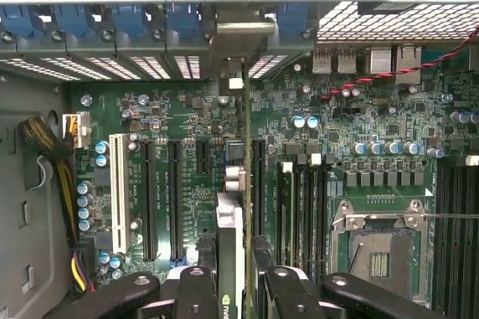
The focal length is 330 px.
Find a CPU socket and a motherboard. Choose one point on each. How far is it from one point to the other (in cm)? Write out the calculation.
CPU socket: pixel (377, 259), depth ≈ 25.4 cm
Motherboard: pixel (197, 117), depth ≈ 24.5 cm
Offset in the image plane ≈ 17.7 cm
Depth offset = 25.4 - 24.5 = 0.9 cm
Distance = sqrt(offset in the image plane^2 + depth offset^2) = sqrt(17.7^2 + 0.9^2) = 17.7 cm
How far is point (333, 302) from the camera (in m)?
0.095
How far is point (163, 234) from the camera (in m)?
0.249
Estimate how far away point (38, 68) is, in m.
0.172
